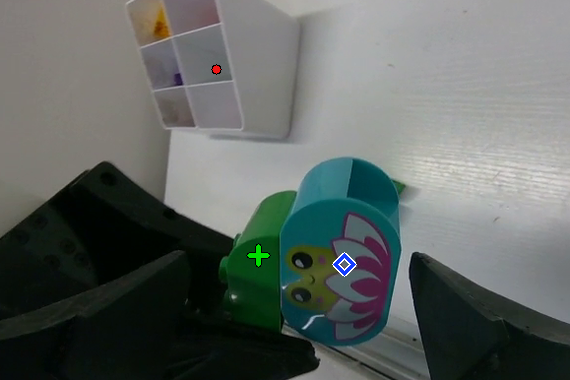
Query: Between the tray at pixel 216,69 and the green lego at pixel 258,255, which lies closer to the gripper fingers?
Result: the green lego
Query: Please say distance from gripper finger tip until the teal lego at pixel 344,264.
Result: about 3.0 centimetres
